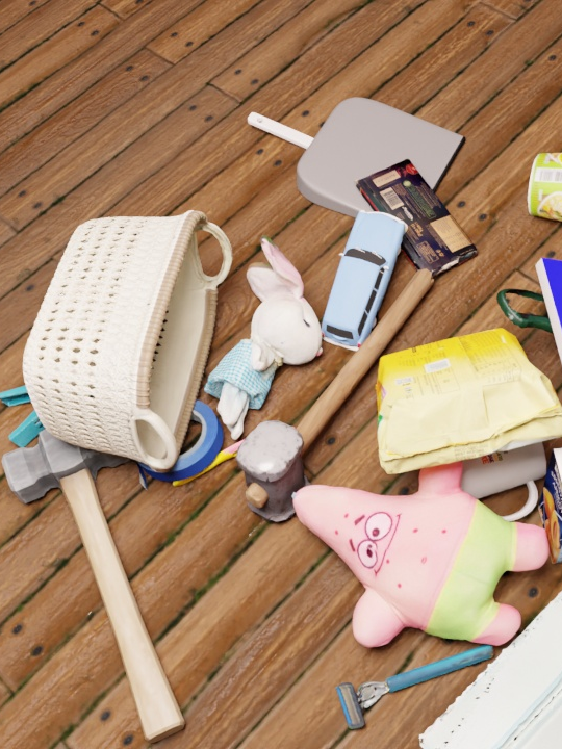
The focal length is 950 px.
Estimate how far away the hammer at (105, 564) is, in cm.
90.3
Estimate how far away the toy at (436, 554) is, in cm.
86.2
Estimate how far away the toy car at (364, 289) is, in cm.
102.6
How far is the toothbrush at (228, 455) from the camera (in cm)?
97.0
